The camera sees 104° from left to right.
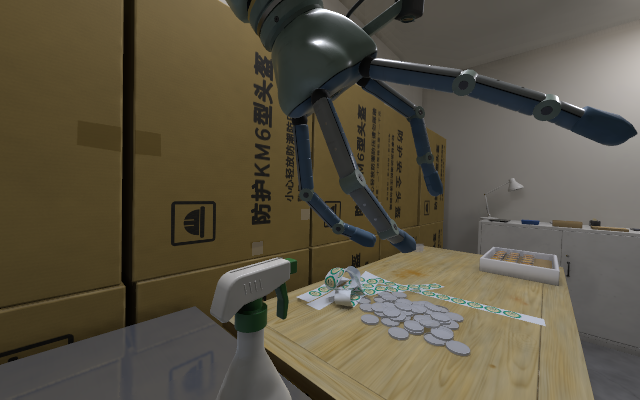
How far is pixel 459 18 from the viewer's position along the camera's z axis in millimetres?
2184

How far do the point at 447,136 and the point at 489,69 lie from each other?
82.6 centimetres

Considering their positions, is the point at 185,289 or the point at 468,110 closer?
the point at 185,289

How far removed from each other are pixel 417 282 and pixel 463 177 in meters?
2.442

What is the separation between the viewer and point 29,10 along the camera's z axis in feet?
1.706

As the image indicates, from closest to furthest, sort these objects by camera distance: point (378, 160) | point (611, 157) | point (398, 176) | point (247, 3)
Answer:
point (247, 3) → point (378, 160) → point (398, 176) → point (611, 157)

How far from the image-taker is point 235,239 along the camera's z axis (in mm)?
881

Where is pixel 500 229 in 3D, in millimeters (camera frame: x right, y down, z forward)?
(1718, 281, 2370)

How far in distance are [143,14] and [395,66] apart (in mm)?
816

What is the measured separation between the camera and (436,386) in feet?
1.625

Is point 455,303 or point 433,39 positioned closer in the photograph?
point 455,303

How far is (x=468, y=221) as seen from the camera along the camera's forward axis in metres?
3.008

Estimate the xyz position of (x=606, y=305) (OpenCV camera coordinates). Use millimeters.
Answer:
(2210, 814, 1921)

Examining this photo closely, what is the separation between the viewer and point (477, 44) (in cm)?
254.6

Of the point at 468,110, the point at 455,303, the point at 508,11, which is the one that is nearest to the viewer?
the point at 455,303

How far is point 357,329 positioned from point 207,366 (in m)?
0.389

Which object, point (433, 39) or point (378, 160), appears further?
point (433, 39)

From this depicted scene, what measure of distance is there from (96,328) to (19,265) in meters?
0.215

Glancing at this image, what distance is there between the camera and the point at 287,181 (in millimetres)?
1047

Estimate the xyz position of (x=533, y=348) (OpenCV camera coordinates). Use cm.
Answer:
(54.0, 37.6, 63.0)

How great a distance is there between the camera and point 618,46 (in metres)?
2.219

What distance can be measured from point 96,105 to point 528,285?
1650mm

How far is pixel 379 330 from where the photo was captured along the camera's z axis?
69.6 cm
